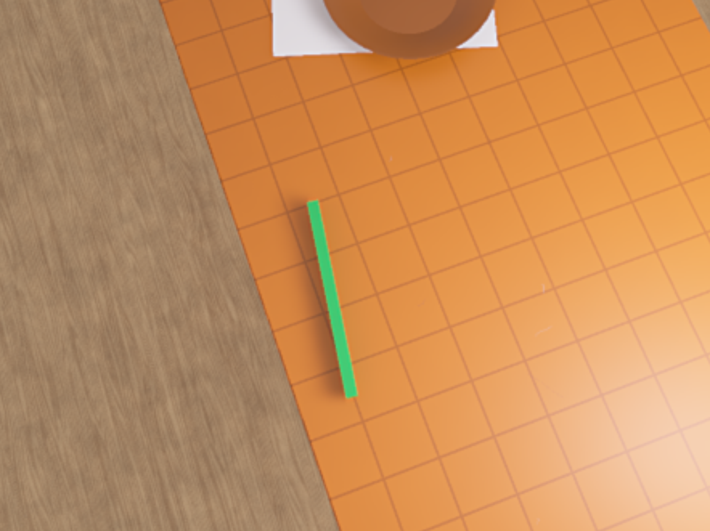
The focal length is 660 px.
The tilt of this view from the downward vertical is 14 deg.
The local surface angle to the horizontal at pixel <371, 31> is 24 deg.
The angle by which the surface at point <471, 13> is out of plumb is 66 deg.
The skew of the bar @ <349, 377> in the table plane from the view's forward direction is 8 deg.
